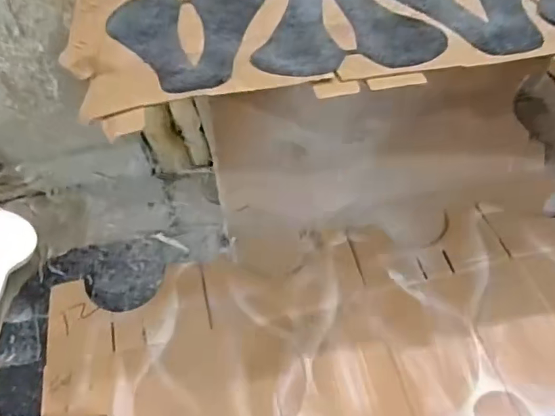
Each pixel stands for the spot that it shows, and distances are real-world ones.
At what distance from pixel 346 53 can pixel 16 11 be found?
46.7cm

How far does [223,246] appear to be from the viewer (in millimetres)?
771

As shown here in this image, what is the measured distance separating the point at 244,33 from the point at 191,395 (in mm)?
476

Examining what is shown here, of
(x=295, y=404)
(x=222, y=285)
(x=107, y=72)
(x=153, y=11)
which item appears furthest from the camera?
(x=222, y=285)

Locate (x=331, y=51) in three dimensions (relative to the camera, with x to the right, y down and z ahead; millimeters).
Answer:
(52, -152, 450)

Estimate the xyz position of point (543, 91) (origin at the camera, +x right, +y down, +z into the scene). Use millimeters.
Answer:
(611, -268, 1069)

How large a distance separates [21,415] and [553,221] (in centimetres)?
89.8

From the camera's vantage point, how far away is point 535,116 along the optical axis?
3.530ft

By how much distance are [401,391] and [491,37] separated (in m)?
0.464

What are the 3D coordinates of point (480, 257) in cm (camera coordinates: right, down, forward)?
(33.0, 8.0, 75.4)

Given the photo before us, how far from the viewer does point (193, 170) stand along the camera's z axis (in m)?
0.865

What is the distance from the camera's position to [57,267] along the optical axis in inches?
30.23

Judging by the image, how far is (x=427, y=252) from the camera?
762 mm

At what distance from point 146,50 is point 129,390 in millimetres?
452

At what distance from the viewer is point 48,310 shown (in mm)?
712

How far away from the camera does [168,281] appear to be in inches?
28.99

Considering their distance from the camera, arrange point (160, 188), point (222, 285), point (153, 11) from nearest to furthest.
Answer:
point (153, 11) → point (222, 285) → point (160, 188)

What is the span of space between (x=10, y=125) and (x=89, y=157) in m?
0.129

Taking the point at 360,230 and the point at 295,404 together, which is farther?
the point at 360,230

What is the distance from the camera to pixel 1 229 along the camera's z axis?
2.264 feet

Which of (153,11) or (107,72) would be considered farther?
(153,11)

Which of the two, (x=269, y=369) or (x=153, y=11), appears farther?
(x=269, y=369)

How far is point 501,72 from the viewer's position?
0.785 m
